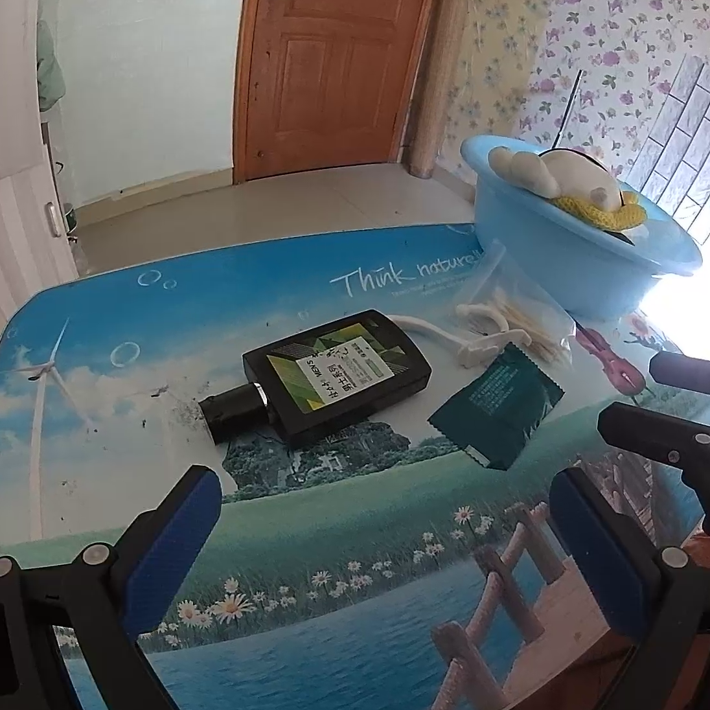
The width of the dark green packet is 4.7 centimetres.
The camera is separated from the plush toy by 22.8 centimetres.
